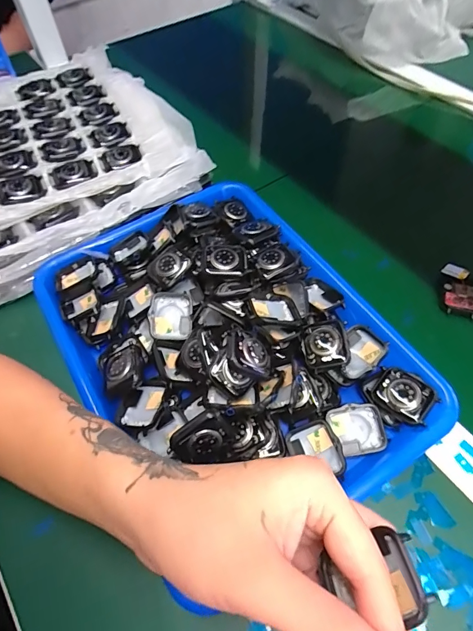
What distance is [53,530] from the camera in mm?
276

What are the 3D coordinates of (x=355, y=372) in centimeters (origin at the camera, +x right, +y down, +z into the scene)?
(9.8, 4.7, 31.7)

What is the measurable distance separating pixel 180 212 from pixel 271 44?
0.611 meters

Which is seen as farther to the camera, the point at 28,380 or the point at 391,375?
the point at 391,375

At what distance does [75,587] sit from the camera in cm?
26.5

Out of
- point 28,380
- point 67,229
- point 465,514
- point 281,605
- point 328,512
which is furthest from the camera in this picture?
point 67,229

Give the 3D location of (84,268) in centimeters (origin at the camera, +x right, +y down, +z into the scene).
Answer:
(-15.4, -4.8, 38.9)

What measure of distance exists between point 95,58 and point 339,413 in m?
0.563

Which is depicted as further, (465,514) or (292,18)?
(292,18)

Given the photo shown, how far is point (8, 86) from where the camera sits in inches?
20.21

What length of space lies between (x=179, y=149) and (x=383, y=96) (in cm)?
46.5

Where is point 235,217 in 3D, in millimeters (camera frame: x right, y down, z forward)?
(-1, -105, 413)

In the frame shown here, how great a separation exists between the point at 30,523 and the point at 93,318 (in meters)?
0.172

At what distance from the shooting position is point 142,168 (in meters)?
0.416

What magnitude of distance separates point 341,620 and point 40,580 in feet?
0.741

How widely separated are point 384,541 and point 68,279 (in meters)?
0.346

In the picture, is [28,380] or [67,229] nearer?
[28,380]

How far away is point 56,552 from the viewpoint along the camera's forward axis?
0.893ft

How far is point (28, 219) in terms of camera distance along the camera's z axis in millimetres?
395

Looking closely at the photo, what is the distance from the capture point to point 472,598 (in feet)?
0.839

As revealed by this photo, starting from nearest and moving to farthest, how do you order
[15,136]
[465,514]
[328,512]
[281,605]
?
[281,605] → [328,512] → [465,514] → [15,136]

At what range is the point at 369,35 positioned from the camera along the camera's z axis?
1.942 feet

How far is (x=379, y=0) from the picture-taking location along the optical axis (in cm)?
56.6
